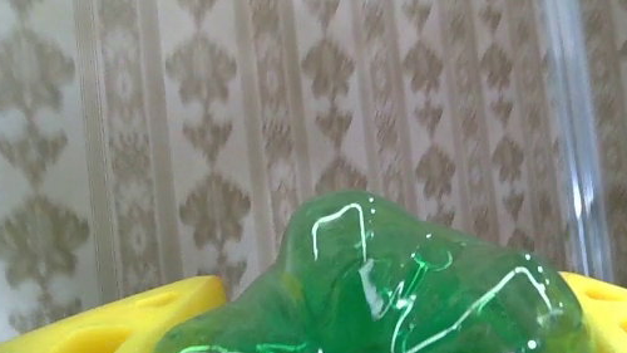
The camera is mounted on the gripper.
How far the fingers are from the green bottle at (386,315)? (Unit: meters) Approximately 0.023m.
